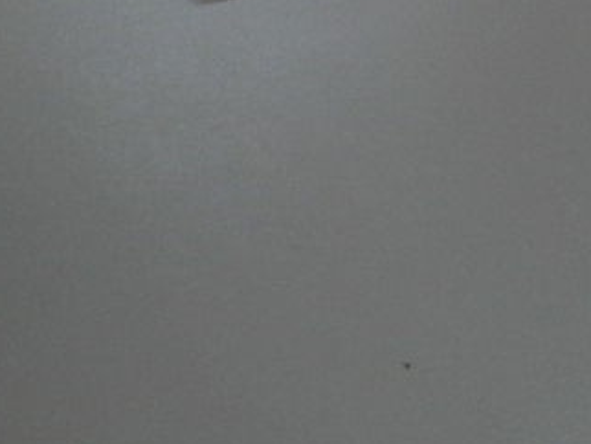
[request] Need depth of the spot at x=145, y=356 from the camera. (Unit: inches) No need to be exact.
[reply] It's 9 inches away.
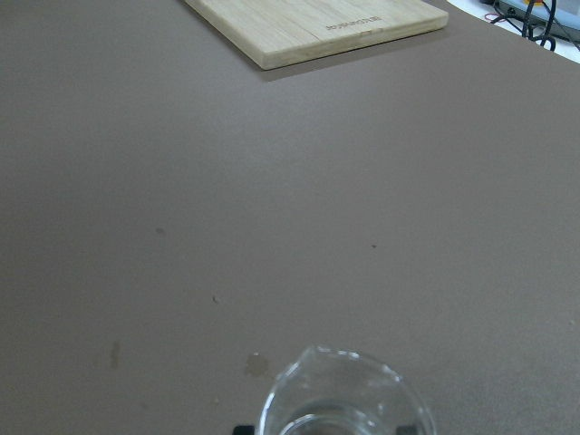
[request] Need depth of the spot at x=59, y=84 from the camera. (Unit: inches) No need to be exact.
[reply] It's 14 inches away.
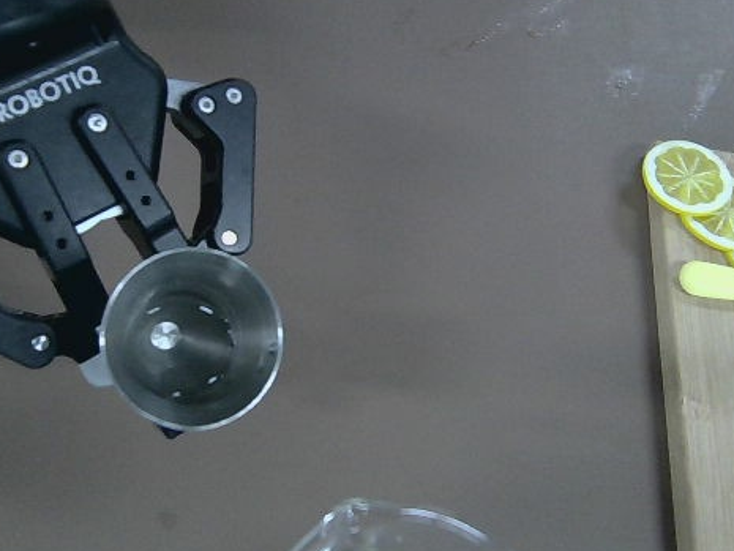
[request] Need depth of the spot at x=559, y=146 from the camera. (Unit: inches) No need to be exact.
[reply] It's 20 inches away.
